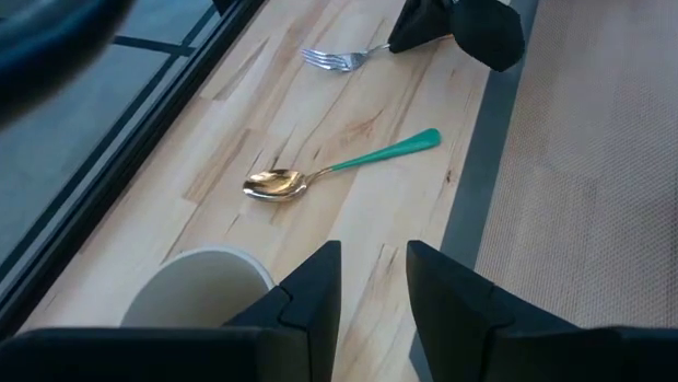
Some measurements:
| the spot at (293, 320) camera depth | 6.0 cm |
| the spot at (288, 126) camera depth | 35.0 cm |
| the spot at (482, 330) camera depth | 6.0 cm |
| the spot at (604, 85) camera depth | 28.7 cm |
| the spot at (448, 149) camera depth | 29.4 cm |
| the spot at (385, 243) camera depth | 26.7 cm |
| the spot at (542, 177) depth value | 26.2 cm |
